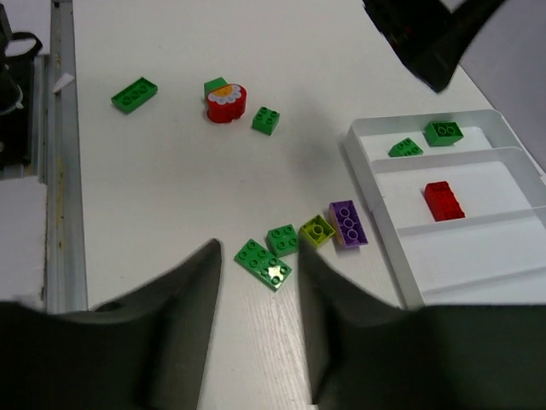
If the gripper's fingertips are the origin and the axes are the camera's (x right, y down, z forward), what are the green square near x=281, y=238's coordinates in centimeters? (1.7, 1.8, 25.7)
